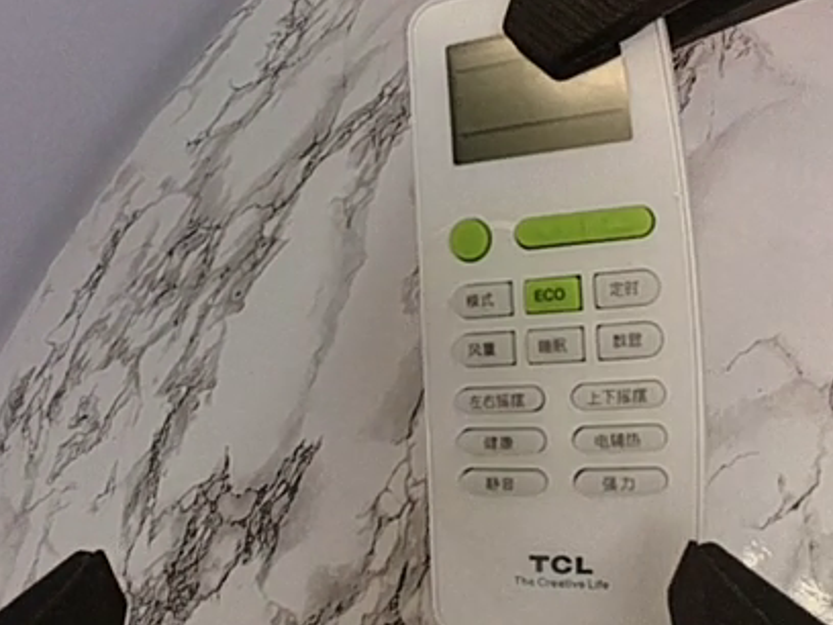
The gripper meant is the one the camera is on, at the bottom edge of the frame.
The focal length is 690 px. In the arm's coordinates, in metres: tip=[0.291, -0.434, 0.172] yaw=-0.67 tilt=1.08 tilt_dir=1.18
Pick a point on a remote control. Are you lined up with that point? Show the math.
Remote control: at (560, 348)
Going straight down, the gripper lands at: (489, 606)
Gap right in the image ≈ 0.024 m
Gap up in the image ≈ 0.043 m
Image right, in the arm's axes = (cos(yaw), sin(yaw)) = (cos(-0.67), sin(-0.67)) = (0.784, -0.621)
Image up, in the arm's axes = (-sin(yaw), cos(yaw)) = (0.621, 0.784)
Move = gap right × image right + gap up × image up = 0.024 × (0.784, -0.621) + 0.043 × (0.621, 0.784) = (0.046, 0.019) m
Target = tip + move = (0.291, -0.434) + (0.046, 0.019) = (0.337, -0.415) m
Distance to move = √(0.046² + 0.019²) = 0.050 m
Lined up (within 0.02 m)? 0.050 ≥ 0.02, so no
